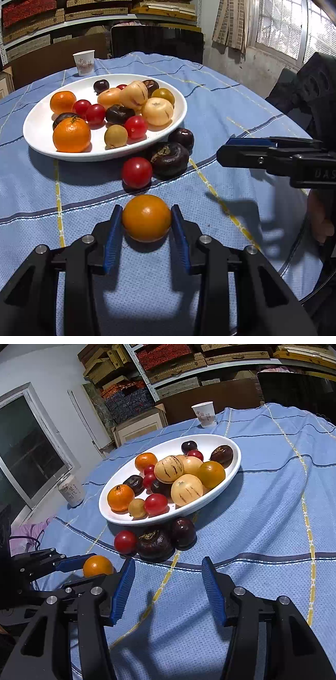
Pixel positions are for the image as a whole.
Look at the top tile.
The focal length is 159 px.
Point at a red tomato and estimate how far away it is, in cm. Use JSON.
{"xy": [136, 172], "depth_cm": 14.4}
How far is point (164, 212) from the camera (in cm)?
11.2
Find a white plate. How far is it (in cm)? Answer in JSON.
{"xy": [44, 121], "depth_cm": 22.0}
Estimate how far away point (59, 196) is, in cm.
15.1
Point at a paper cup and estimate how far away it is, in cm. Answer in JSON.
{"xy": [84, 61], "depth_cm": 38.6}
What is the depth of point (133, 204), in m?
0.114
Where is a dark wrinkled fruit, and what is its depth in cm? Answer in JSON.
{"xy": [169, 159], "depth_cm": 16.1}
